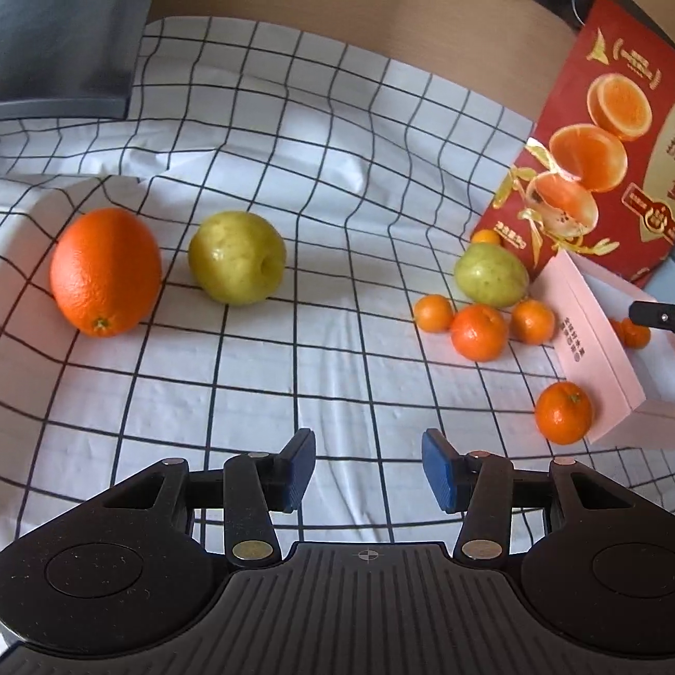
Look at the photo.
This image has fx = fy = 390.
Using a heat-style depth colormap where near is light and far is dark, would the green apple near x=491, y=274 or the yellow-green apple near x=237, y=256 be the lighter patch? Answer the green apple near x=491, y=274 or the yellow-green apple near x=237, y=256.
The yellow-green apple
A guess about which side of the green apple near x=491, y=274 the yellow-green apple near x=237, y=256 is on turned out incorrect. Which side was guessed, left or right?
Right
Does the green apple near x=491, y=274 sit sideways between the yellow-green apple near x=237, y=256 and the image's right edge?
Yes
